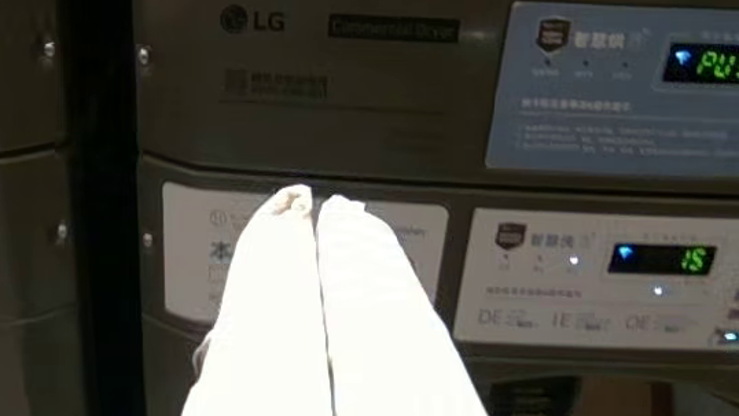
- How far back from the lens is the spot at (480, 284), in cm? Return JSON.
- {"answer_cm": 63.4}
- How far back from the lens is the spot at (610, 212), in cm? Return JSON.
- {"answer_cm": 61.7}
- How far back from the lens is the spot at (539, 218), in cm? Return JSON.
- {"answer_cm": 61.4}
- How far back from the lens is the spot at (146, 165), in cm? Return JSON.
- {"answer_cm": 60.3}
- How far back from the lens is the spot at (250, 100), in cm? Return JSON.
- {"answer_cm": 56.6}
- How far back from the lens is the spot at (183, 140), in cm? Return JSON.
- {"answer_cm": 58.1}
